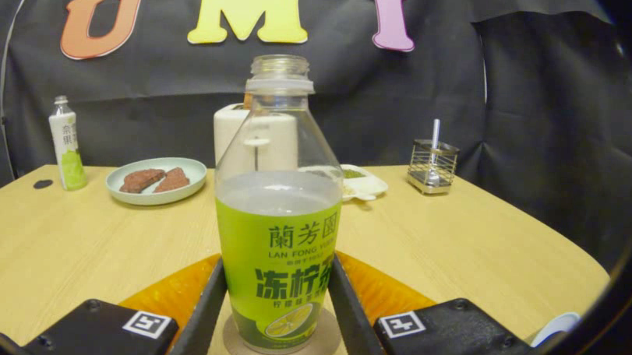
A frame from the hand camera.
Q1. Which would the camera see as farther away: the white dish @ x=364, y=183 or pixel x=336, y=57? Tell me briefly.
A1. Ranking the white dish @ x=364, y=183 and pixel x=336, y=57 by depth, the farther comes out as pixel x=336, y=57.

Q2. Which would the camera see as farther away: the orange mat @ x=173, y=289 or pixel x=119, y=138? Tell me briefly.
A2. Ranking the orange mat @ x=173, y=289 and pixel x=119, y=138 by depth, the farther comes out as pixel x=119, y=138.

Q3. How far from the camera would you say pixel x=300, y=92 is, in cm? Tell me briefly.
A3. The camera is separated from pixel x=300, y=92 by 9.9 cm.

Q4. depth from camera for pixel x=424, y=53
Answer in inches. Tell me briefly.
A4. The camera is separated from pixel x=424, y=53 by 26.7 in.

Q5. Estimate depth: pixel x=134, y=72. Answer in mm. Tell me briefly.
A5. The estimated depth of pixel x=134, y=72 from the camera is 462 mm.

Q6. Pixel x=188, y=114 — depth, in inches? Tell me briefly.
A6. The camera sees pixel x=188, y=114 at a depth of 21.6 in.

